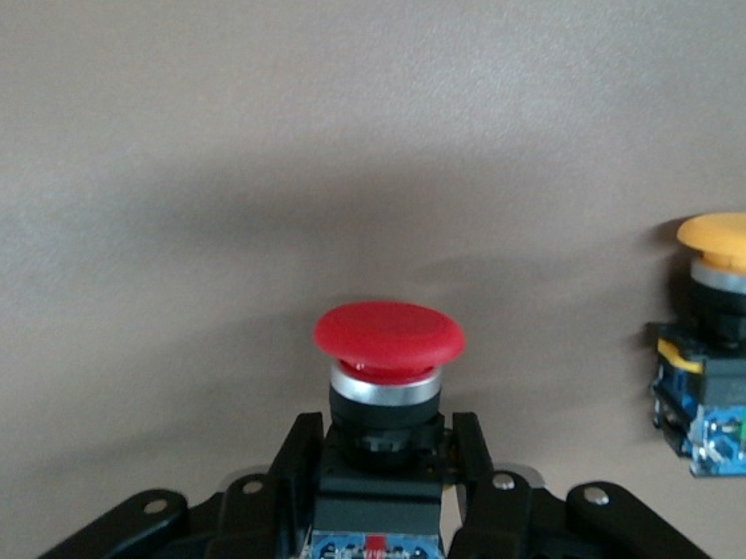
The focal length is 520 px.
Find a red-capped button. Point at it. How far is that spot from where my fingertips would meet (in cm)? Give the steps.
Where the fingertips would meet: at (387, 439), depth ≈ 16.4 cm
Red-capped button: at (386, 342), depth ≈ 12.1 cm
Ahead = object depth - fingertip depth = 12.1 - 16.4 = -4.3 cm
Right of the fingertips ≈ 0.3 cm
Down from the fingertips ≈ -3.9 cm
Distance = sqrt(ahead^2 + right^2 + down^2) = sqrt((-4.3)^2 + 0.3^2 + (-3.9)^2) = 5.8 cm
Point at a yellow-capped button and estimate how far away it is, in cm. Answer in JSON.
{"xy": [736, 242], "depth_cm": 14.4}
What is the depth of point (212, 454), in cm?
18.1
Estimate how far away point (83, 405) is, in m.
0.176
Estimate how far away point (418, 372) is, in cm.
12.5
